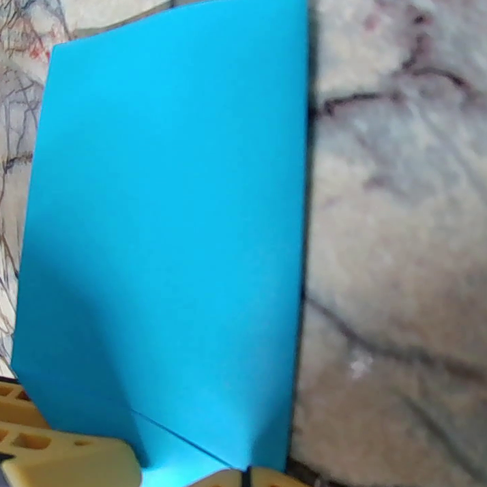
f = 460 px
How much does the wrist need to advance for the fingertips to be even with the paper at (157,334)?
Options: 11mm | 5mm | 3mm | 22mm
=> 22mm
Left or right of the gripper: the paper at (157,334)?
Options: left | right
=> left
